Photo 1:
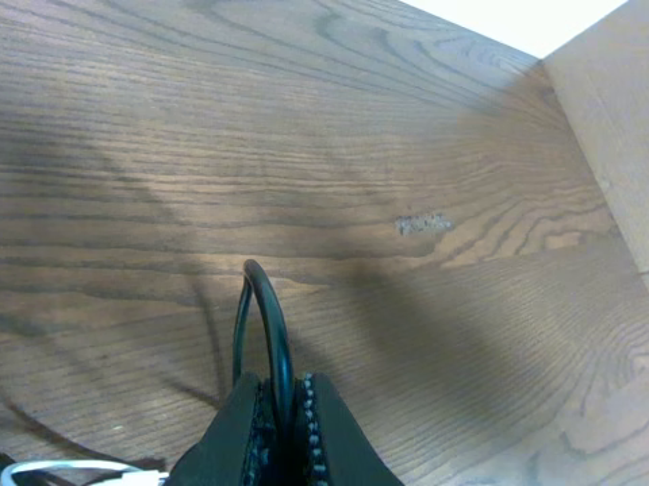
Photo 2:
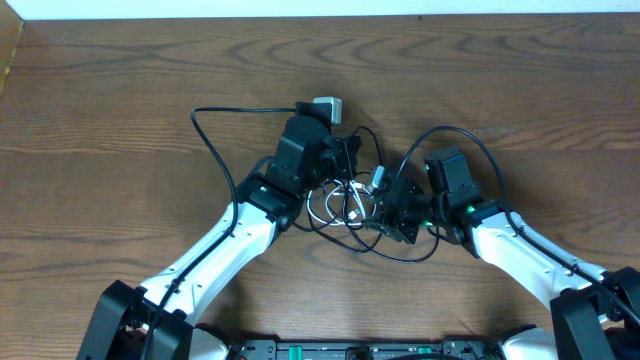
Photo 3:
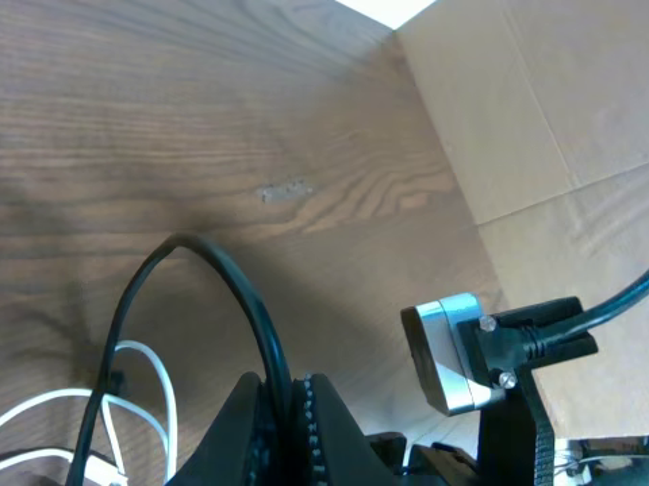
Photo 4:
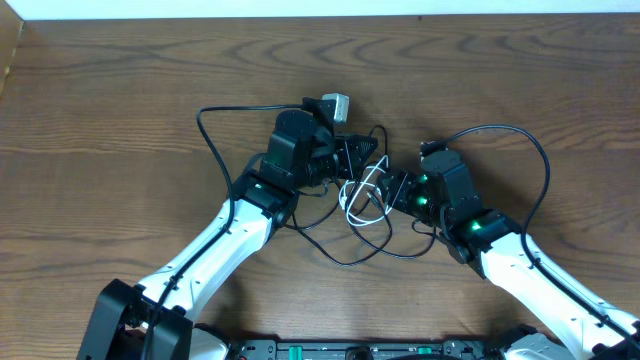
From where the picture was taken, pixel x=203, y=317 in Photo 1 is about 25.8 cm away.
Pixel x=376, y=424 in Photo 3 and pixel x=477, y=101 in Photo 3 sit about 61.0 cm from each other.
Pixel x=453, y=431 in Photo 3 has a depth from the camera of 52.5 cm.
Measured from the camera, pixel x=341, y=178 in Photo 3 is 51.7 cm away.
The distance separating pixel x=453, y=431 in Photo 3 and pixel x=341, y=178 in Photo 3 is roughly 32.3 cm.
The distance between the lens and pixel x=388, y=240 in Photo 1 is 38.7 cm.
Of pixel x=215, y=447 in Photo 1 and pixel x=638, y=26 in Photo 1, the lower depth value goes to pixel x=215, y=447 in Photo 1.
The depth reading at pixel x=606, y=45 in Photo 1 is 75.2 cm.
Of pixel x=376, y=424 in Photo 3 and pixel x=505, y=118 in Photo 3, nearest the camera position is pixel x=376, y=424 in Photo 3.
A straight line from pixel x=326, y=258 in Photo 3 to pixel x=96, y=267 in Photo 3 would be 23.2 cm long.
